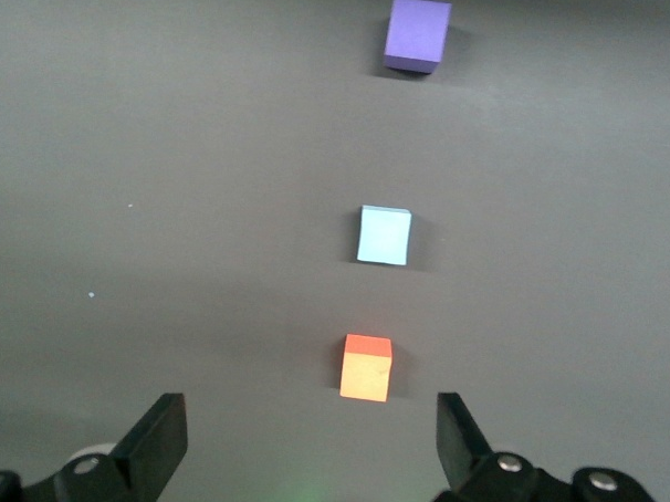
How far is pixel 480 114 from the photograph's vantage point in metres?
0.535

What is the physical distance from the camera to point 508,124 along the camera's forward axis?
1.754 ft

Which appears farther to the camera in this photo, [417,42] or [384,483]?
[384,483]

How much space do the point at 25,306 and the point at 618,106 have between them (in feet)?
2.821

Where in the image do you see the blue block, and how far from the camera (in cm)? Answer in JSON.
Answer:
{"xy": [384, 233], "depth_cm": 50.9}

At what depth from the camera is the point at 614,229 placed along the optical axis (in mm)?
547

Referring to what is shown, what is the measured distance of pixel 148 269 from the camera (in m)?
0.608

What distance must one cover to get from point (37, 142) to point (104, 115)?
0.355 feet

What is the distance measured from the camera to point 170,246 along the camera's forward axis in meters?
0.599

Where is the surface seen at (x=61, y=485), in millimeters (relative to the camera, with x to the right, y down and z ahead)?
(-64, 55, 97)

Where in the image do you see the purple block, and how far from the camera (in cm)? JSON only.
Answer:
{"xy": [419, 35], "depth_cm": 47.3}

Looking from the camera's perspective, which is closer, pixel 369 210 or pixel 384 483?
pixel 369 210

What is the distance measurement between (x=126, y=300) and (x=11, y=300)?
0.604ft

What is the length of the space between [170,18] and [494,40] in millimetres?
405

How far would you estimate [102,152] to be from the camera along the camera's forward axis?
0.582 meters

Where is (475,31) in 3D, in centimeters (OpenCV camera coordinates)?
(17.0, -26.5, 51.8)

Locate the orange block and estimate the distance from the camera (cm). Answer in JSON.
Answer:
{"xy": [365, 367], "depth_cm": 55.1}

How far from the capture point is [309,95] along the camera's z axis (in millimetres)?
547

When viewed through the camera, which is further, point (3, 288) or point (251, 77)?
point (3, 288)

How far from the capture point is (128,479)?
0.112 meters
